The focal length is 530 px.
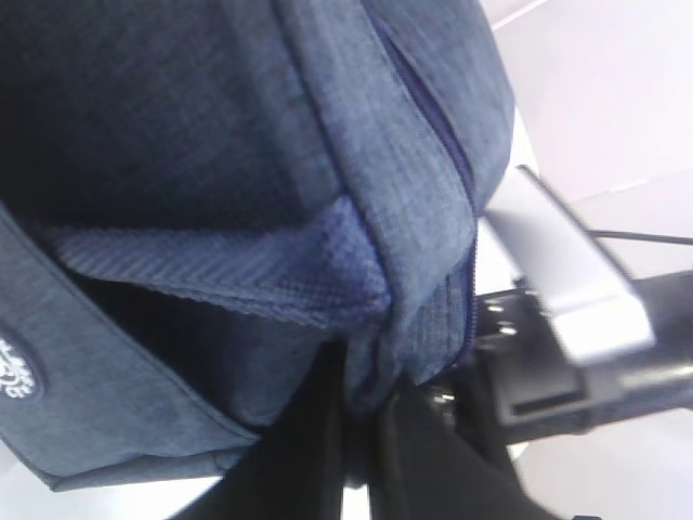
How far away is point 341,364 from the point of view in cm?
10.3

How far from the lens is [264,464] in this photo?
0.240ft

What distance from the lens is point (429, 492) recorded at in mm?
66

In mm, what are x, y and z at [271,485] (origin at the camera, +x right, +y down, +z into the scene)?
(-10, 31, 68)

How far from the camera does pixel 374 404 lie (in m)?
0.091

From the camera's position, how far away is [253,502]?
0.210 feet

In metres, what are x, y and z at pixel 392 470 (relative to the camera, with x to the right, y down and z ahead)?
(0.006, 0.030, 0.071)

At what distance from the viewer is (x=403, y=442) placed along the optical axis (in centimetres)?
7.9

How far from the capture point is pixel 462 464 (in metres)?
0.073

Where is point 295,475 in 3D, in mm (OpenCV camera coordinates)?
(-7, 31, 70)

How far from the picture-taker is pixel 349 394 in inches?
3.81

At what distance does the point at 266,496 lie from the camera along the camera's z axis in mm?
65
